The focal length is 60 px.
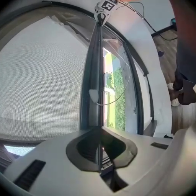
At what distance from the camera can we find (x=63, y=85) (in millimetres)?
292

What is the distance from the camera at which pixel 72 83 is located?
1.114ft

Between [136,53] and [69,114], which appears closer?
[69,114]

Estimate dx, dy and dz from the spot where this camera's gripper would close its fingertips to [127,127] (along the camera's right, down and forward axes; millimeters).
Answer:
(177, 139, 218)

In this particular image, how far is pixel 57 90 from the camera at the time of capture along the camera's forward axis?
0.871ft

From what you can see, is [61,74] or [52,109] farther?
[61,74]

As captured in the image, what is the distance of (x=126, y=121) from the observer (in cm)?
34.1

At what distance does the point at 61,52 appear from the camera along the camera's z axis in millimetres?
279

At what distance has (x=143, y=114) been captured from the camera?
0.881 feet

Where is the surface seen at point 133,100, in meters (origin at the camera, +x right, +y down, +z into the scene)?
(0.216, 0.018, 0.319)

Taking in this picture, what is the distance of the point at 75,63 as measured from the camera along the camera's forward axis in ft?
1.182

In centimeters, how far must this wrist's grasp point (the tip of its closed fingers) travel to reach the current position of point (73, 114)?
26.9

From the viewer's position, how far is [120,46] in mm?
477

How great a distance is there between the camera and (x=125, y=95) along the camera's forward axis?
0.390m

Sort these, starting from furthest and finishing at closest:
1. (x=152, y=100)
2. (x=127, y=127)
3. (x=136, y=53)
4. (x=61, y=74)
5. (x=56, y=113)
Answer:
(x=152, y=100)
(x=136, y=53)
(x=127, y=127)
(x=61, y=74)
(x=56, y=113)

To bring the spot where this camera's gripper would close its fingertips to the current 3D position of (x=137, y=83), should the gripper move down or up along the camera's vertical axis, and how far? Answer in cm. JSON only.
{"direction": "up", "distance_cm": 13.8}

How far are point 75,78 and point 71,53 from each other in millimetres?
199

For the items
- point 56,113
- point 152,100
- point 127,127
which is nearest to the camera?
point 56,113

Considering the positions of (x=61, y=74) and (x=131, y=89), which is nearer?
(x=61, y=74)

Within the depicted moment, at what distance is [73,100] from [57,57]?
282mm

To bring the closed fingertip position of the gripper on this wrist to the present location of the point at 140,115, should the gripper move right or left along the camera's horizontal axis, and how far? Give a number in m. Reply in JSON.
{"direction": "right", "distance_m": 0.222}

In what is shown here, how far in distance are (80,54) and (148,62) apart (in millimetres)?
975

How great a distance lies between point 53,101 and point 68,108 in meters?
0.088

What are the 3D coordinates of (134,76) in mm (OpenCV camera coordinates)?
(231, -137, 320)

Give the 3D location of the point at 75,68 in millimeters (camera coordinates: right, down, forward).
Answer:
(-158, -204, 359)

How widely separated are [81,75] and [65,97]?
0.197m

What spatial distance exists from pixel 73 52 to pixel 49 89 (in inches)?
12.45
